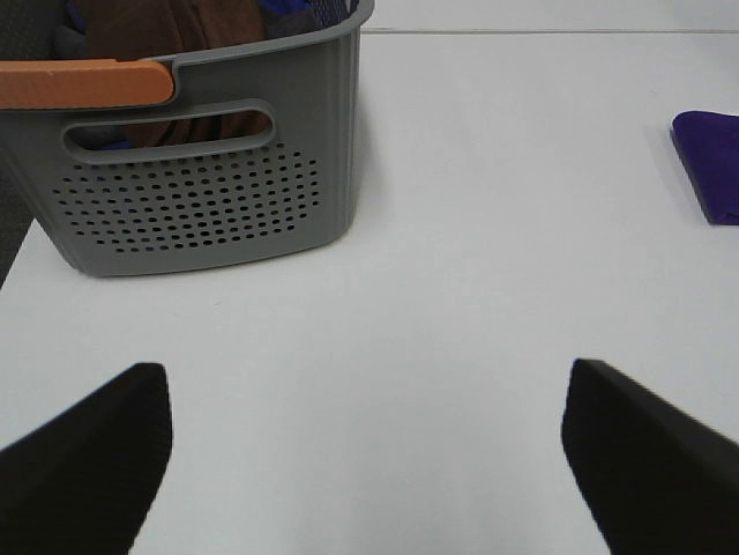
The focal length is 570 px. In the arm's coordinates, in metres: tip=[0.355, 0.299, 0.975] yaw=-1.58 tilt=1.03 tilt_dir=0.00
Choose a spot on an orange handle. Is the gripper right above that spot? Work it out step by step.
Orange handle: at (87, 82)
Spot straight below the gripper: below the image
Offset right in the image ≈ -0.137 m
Offset up in the image ≈ 0.192 m
Image right, in the arm's axes = (cos(yaw), sin(yaw)) = (cos(-1.58), sin(-1.58)) = (-0.009, -1.000)
Image up, in the arm's axes = (-sin(yaw), cos(yaw)) = (1.000, -0.009)
Move = offset right × image right + offset up × image up = -0.137 × (-0.009, -1.000) + 0.192 × (1.000, -0.009) = (0.193, 0.135) m
Target = tip + move = (0.355, 0.299) + (0.193, 0.135) = (0.548, 0.434) m
Length of the move = √(0.193² + 0.135²) = 0.236 m
Lined up (within 0.02 m)? 0.236 ≥ 0.02, so no
